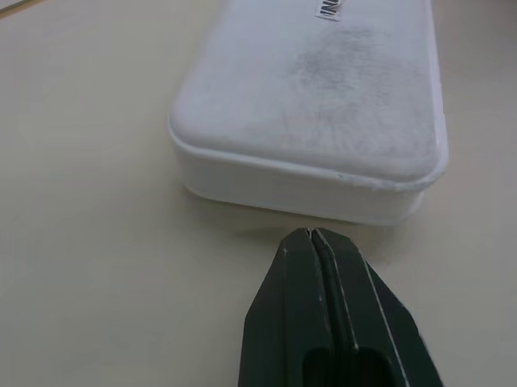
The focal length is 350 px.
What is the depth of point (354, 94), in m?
0.09
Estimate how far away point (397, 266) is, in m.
0.10
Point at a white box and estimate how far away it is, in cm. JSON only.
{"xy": [318, 107], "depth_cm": 9.1}
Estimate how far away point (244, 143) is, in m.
0.09
